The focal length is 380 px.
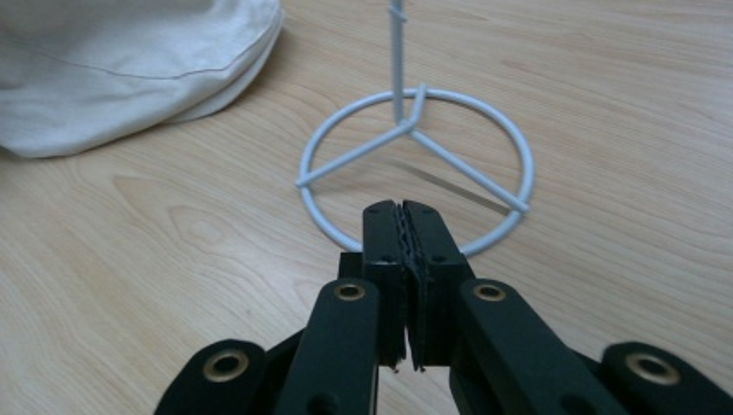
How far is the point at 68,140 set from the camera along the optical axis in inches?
10.13

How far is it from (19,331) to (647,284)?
0.299 m

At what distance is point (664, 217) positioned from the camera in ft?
0.615

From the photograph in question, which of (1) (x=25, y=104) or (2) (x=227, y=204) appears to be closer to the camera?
(2) (x=227, y=204)

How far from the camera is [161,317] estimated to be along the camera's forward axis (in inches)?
7.14

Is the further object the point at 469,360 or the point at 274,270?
the point at 274,270

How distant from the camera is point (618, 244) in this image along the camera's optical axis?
0.181 metres

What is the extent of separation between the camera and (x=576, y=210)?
0.195m

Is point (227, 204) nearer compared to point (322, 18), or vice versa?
point (227, 204)

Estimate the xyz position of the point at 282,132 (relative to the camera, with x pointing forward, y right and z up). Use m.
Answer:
(0.254, -0.056, 0.051)

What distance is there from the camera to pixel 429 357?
79mm

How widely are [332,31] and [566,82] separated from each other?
194mm

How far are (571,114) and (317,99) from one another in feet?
0.560

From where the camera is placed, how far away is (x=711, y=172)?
0.201 metres

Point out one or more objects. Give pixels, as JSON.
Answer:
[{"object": "white wire hanging rack", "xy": [415, 165]}]

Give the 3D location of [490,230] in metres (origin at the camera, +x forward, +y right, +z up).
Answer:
(0.192, 0.064, -0.012)

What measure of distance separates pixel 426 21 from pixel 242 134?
0.188m

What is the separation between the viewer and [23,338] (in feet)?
0.596
